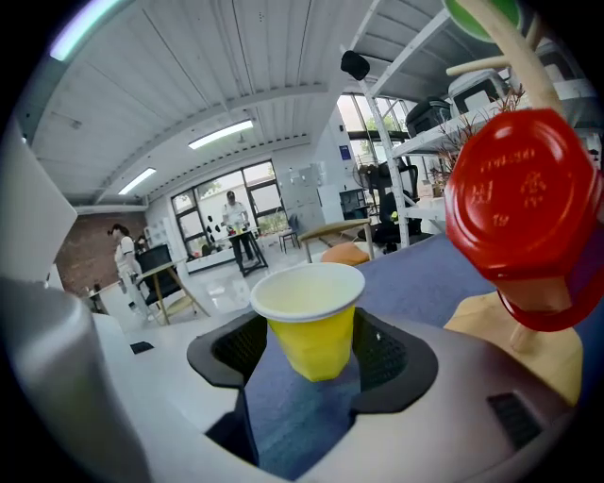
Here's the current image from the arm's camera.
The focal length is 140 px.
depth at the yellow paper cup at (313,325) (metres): 0.07
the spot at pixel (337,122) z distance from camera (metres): 3.56
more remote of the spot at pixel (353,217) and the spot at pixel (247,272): spot at pixel (353,217)
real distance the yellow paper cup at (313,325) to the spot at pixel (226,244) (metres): 4.58
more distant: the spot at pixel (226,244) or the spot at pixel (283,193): spot at pixel (226,244)
